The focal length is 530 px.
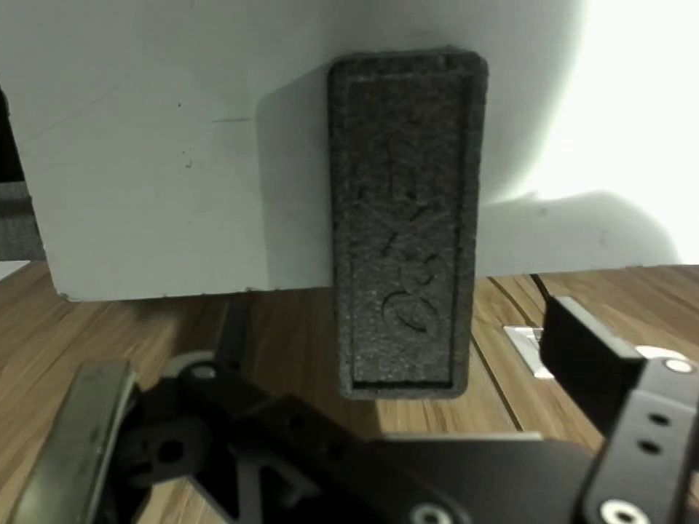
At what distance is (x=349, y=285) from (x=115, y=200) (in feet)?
0.337

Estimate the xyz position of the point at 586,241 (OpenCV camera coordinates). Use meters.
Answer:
(0.091, -0.008, 0.216)

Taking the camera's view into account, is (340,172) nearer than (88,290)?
Yes

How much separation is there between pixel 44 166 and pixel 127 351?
603 millimetres

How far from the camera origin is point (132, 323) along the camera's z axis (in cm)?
83.8

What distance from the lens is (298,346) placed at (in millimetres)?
763

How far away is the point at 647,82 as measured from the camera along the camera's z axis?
0.196 metres

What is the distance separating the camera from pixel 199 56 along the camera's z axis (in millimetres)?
191

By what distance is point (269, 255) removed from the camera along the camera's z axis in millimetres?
216

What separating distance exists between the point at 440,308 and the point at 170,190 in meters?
0.113

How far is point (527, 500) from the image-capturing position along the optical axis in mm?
85

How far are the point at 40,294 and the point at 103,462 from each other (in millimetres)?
1033

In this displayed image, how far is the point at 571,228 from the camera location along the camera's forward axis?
0.214 m

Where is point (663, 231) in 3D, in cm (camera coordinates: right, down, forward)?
(11.9, -1.2, 21.4)

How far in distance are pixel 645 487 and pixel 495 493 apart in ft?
0.067

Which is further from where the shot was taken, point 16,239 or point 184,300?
point 16,239

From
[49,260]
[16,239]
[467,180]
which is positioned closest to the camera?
[467,180]

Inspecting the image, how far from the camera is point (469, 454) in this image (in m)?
0.094

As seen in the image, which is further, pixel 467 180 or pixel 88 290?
pixel 88 290

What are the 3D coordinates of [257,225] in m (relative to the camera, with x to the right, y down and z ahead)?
(-0.037, -0.015, 0.212)

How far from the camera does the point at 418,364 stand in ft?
0.644

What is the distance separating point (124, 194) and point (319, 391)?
1.600ft

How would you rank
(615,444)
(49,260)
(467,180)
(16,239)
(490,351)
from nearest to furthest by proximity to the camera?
(615,444) → (467,180) → (49,260) → (490,351) → (16,239)
